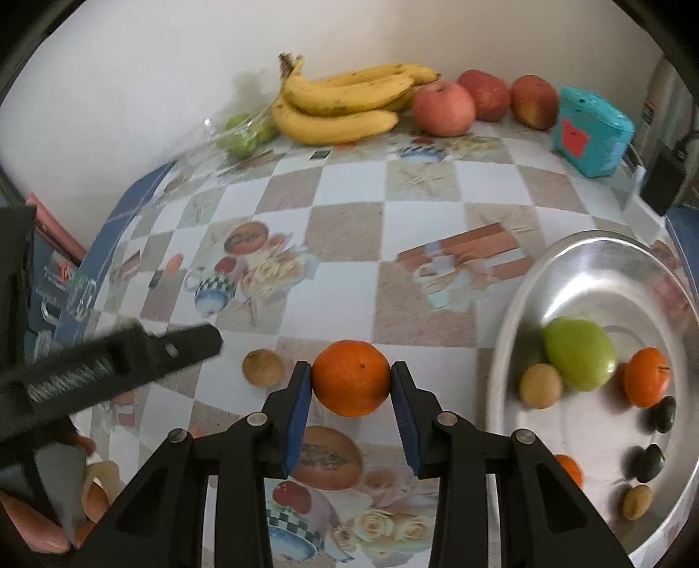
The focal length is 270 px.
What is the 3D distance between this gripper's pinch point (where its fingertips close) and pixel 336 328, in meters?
0.05

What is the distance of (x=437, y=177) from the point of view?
0.713ft

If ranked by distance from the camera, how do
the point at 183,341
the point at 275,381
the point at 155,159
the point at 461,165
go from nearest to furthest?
the point at 183,341
the point at 275,381
the point at 461,165
the point at 155,159

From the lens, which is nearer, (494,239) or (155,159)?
(494,239)

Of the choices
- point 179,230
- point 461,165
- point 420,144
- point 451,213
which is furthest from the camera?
point 179,230

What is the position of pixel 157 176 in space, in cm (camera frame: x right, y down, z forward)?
(-43.0, -27.9, 44.6)

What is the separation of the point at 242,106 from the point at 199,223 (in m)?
0.27

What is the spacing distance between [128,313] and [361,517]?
32.8 cm

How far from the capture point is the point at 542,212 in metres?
0.18

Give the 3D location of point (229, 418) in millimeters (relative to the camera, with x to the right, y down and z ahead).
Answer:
(-85, 84, 164)

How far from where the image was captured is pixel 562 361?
0.364ft

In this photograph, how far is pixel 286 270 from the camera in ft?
0.69

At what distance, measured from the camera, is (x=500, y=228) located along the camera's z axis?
179 millimetres

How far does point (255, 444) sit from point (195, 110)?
0.58 m

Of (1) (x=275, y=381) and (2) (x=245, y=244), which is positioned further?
(2) (x=245, y=244)

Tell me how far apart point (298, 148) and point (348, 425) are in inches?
12.52

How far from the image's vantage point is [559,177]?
0.619 feet

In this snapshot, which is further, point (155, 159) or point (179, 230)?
point (155, 159)

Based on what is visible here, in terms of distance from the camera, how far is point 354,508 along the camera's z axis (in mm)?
121

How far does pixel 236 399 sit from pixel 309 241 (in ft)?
0.45

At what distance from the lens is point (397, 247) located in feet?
0.64

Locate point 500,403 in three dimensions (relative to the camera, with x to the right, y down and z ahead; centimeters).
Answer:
(7.0, 4.8, 10.3)

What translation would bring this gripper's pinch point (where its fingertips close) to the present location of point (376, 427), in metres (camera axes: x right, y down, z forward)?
(0.016, 0.037, 0.013)

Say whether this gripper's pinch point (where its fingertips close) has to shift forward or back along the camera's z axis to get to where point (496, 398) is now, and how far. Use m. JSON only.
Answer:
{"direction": "back", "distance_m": 0.024}

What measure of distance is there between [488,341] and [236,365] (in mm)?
174

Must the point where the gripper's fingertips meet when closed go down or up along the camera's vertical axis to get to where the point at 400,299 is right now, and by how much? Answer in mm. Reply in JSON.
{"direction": "up", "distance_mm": 37}

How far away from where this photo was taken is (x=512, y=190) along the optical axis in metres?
0.19
